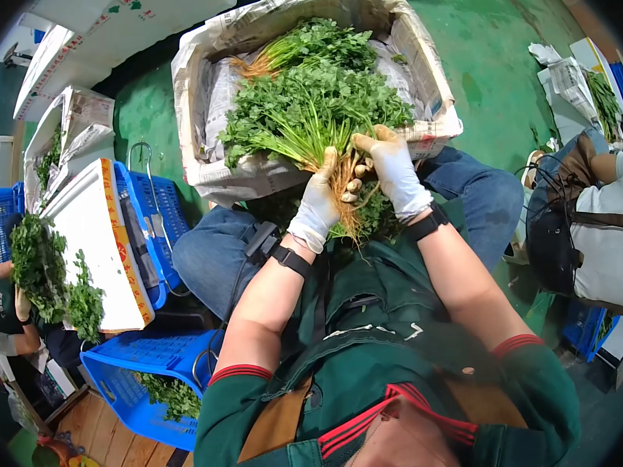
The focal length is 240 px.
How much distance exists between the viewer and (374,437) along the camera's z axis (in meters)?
0.128

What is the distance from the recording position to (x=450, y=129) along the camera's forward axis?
15.89 inches

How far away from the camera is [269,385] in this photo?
0.192 metres

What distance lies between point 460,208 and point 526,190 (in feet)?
1.595

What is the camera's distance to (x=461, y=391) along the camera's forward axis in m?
0.133

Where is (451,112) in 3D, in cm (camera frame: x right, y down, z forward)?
(29.8, -26.1, 39.9)

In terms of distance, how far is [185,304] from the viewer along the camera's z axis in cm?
77.7

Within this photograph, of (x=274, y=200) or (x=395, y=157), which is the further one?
(x=274, y=200)

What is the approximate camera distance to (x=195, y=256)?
1.100 feet

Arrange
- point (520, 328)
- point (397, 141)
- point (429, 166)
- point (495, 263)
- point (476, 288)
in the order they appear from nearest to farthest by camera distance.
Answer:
point (520, 328), point (476, 288), point (397, 141), point (495, 263), point (429, 166)

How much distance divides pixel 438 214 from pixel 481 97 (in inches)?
30.79

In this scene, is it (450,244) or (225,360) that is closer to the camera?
(225,360)

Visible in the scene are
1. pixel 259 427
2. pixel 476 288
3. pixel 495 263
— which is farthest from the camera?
pixel 495 263

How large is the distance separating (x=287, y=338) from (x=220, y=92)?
22.61 inches

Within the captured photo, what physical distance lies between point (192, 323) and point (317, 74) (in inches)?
51.52

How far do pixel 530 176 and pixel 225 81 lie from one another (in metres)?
1.099

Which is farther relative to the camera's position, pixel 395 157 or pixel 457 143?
pixel 457 143

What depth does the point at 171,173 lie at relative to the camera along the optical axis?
0.782 metres

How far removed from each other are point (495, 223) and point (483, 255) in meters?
0.061

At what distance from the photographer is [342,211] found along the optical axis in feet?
1.252

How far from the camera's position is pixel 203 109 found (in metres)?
0.504

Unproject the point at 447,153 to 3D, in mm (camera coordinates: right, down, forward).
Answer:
(375, -226, 561)

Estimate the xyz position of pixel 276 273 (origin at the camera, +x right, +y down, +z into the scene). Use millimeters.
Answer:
(-50, 57, 339)
